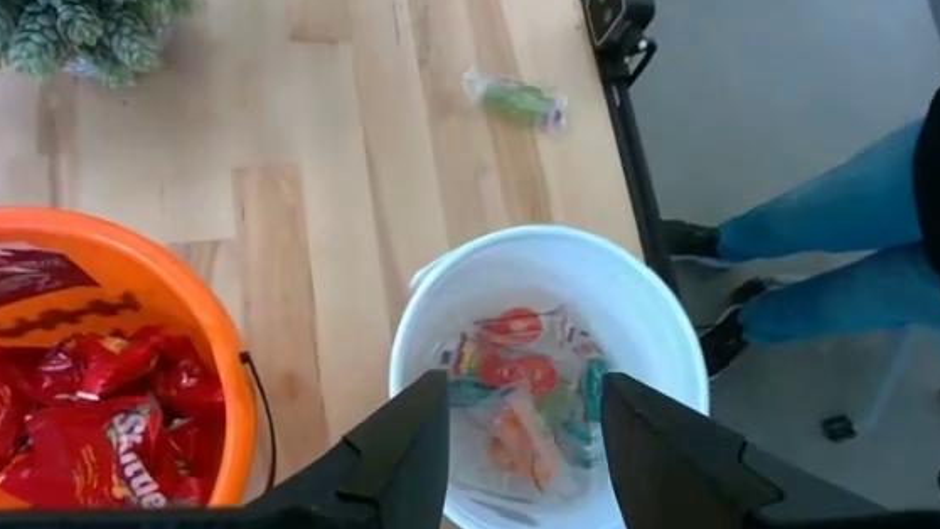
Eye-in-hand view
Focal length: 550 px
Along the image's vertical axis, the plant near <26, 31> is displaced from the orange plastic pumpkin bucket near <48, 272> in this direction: up.
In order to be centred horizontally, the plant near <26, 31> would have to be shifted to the right.
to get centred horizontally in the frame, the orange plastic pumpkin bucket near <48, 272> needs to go right.
